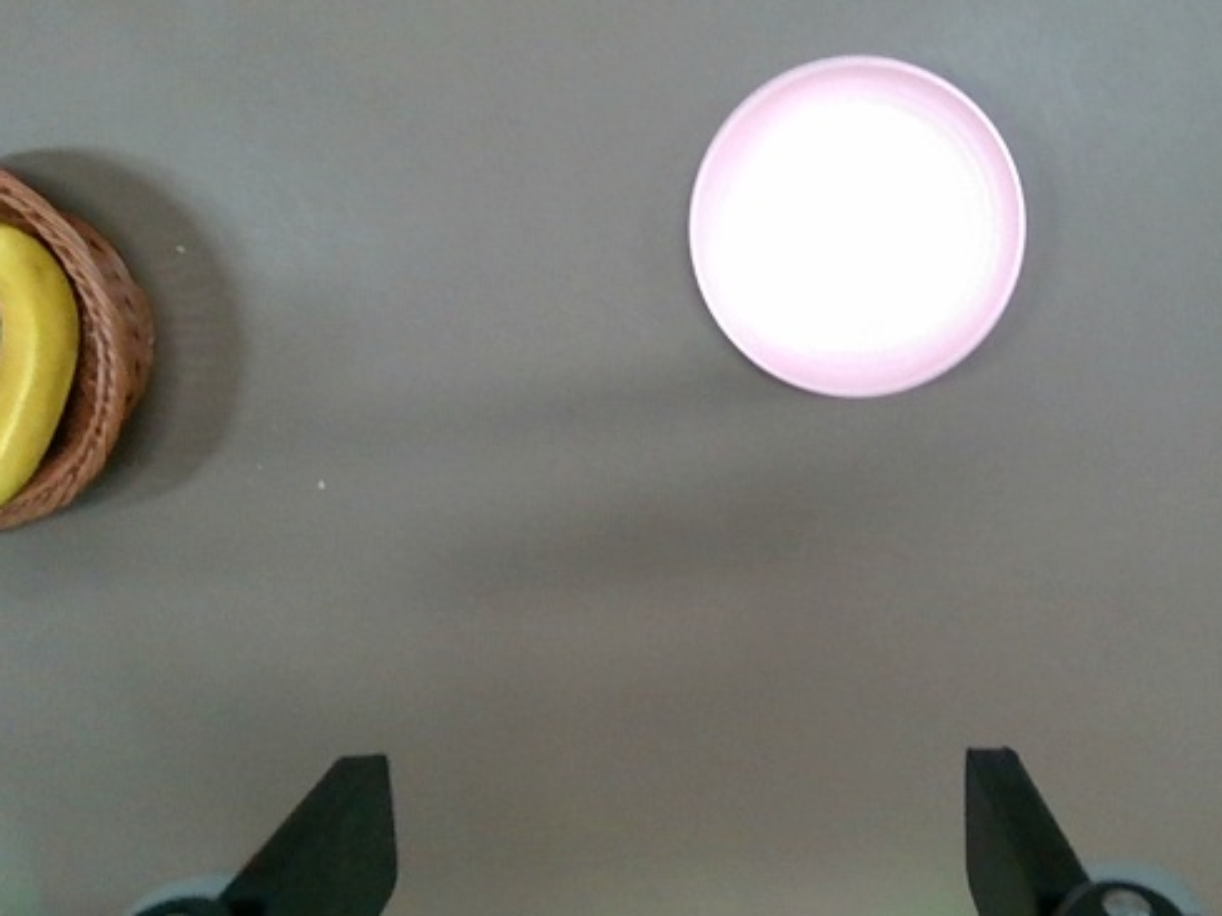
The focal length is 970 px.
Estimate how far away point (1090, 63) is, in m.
0.56
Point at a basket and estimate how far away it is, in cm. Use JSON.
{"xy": [116, 314], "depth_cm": 60.7}
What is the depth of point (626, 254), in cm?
61.6
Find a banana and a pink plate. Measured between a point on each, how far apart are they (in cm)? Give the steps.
Banana: pixel (38, 347), depth ≈ 61.8 cm
Pink plate: pixel (856, 227), depth ≈ 58.3 cm
Gap in the image plane ≈ 52.6 cm
Depth gap = 61.8 − 58.3 = 3.5 cm
Distance = √(gap in the image plane² + depth gap²) = √(52.6² + 3.5²) = 52.7 cm
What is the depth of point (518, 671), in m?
0.69
